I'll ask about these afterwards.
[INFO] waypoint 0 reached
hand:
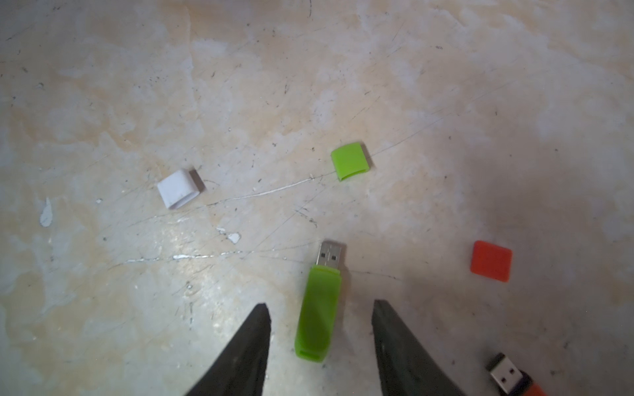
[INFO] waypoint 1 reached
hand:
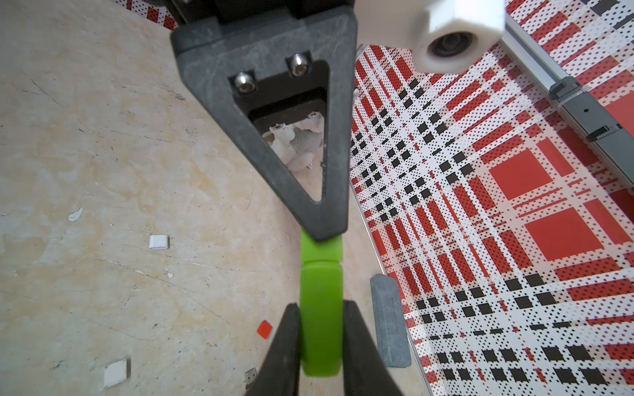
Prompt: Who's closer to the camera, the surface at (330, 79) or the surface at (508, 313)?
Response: the surface at (330, 79)

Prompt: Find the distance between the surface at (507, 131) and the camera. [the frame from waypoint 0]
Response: 13.8 centimeters

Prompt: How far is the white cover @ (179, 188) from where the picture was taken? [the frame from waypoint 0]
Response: 13.1 centimeters

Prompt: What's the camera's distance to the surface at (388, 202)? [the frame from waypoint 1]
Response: 63.4 centimeters

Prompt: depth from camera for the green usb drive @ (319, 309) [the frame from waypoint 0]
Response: 11.8 centimeters

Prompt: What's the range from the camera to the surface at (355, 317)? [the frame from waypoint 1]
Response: 8.3 centimeters

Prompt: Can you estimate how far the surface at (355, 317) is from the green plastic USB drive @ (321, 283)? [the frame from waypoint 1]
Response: 1.7 centimeters

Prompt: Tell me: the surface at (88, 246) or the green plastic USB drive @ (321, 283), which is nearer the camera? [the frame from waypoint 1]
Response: the green plastic USB drive @ (321, 283)

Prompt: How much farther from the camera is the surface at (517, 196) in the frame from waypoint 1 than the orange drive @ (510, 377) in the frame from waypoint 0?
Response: 31.3 centimeters

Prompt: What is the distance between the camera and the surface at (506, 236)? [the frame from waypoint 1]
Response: 43.7 centimeters

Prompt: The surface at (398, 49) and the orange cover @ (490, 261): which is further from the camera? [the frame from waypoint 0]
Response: the surface at (398, 49)

